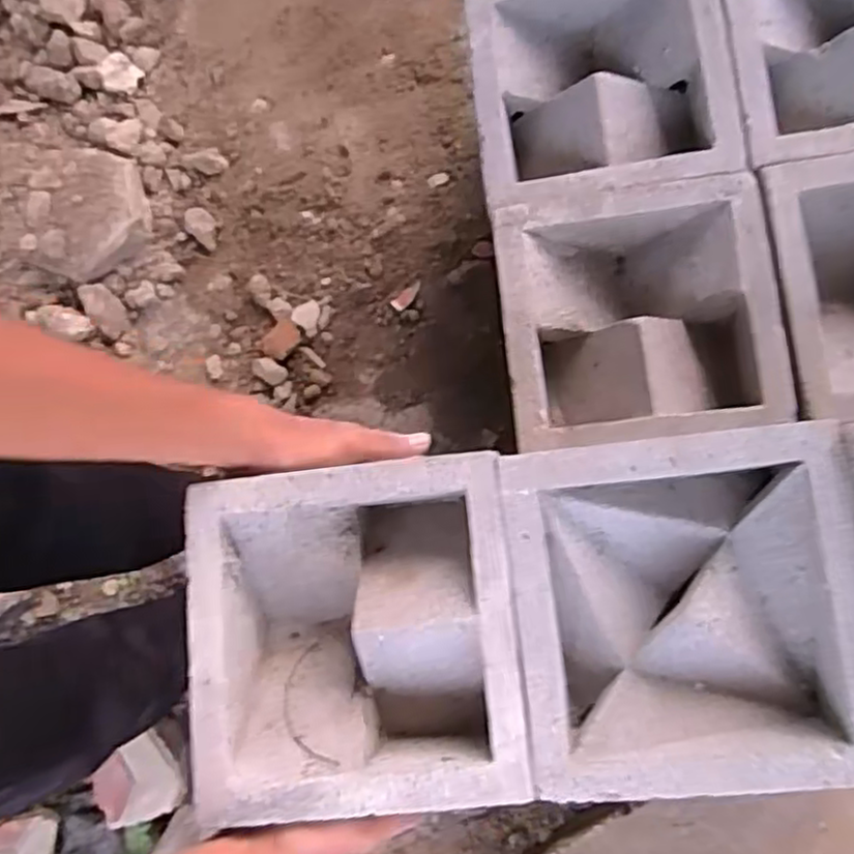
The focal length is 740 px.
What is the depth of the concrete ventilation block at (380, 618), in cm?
47.1
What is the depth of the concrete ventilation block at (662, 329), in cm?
58.3
